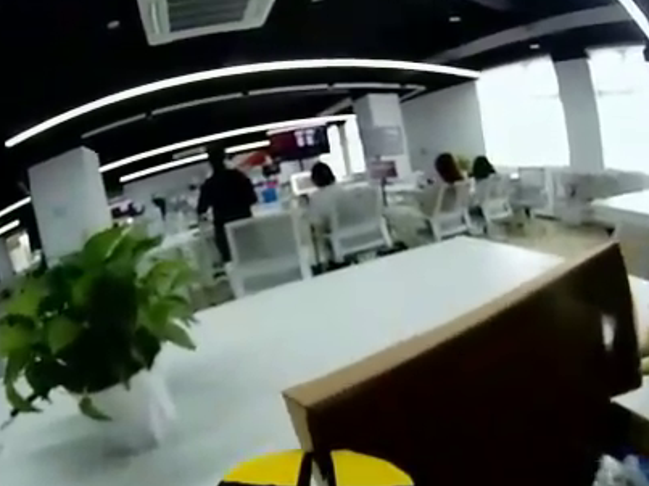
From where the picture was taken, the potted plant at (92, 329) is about 1 foot away.
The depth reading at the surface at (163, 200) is 18 feet.
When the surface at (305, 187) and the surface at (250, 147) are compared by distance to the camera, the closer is the surface at (305, 187).
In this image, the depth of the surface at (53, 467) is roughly 1 foot.
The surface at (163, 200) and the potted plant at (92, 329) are 19 feet apart.
